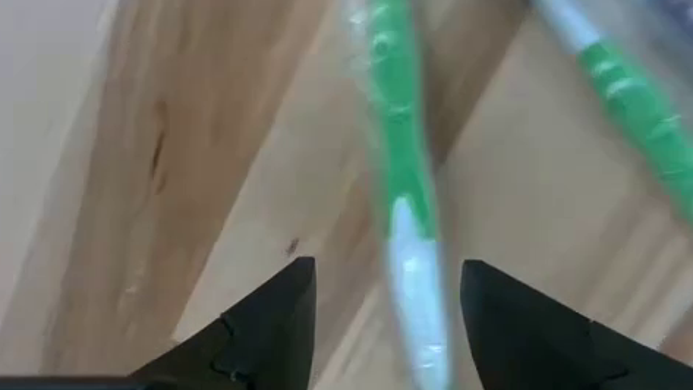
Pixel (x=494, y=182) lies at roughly 13 cm from the camera.
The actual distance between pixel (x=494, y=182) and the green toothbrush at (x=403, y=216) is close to 3 cm.
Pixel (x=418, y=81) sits 12 cm from the camera.
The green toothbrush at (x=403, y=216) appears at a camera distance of 13 cm.
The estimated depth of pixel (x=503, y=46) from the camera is 12 cm.
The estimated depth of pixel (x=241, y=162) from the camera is 13 cm.
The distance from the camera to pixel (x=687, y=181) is 13 cm.
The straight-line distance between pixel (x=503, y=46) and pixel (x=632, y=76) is 3 cm.
